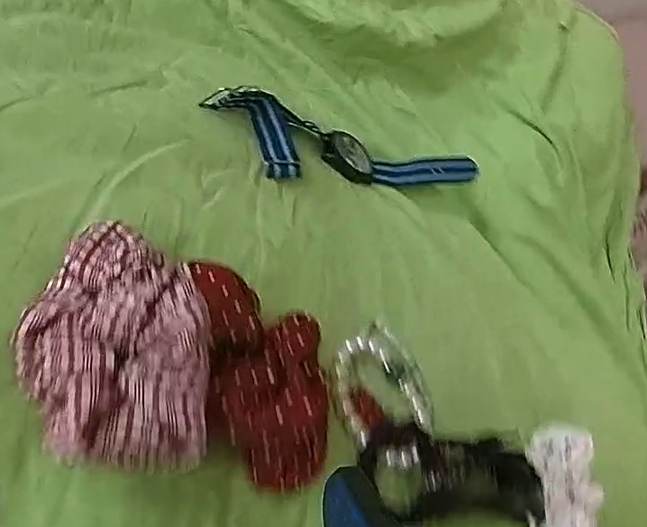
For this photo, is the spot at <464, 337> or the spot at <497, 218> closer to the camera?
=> The spot at <464, 337>
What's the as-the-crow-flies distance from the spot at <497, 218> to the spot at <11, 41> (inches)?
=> 15.3 inches
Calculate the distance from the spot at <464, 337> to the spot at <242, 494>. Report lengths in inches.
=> 8.4 inches
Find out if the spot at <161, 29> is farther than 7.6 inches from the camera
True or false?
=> True
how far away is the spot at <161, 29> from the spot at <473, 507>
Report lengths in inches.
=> 13.6 inches
